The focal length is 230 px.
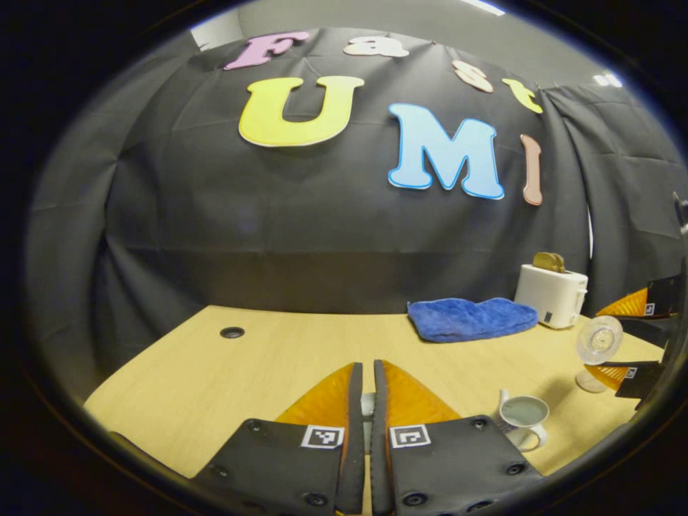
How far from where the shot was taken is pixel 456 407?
0.712ft

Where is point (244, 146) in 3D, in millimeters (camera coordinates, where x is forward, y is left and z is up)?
(479, 258, 321)

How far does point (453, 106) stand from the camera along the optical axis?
0.53 meters

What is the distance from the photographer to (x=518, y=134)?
54.1 cm

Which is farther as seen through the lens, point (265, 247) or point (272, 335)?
point (265, 247)

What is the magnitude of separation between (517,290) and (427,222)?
39.9 cm

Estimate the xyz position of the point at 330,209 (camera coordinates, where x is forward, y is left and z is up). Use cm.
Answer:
(53.8, 3.5, 13.2)

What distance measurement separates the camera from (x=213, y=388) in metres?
0.24

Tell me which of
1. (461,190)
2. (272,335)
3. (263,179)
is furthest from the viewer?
(461,190)

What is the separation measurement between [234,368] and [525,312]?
688 millimetres

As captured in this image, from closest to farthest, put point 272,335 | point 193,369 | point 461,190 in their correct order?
point 193,369
point 272,335
point 461,190

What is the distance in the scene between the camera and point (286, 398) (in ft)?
0.82

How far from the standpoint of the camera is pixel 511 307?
0.51m

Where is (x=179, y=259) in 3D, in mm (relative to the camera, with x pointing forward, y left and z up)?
(508, 451, 0)

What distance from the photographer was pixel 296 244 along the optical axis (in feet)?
1.77

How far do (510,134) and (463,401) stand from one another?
35.86 inches

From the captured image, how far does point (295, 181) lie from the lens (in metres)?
0.52

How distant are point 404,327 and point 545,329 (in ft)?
1.32

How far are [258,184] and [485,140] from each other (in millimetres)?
687

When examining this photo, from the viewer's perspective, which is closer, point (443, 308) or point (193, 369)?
point (193, 369)

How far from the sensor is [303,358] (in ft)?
1.20

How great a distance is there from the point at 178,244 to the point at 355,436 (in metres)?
0.64

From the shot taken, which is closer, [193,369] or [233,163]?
[193,369]
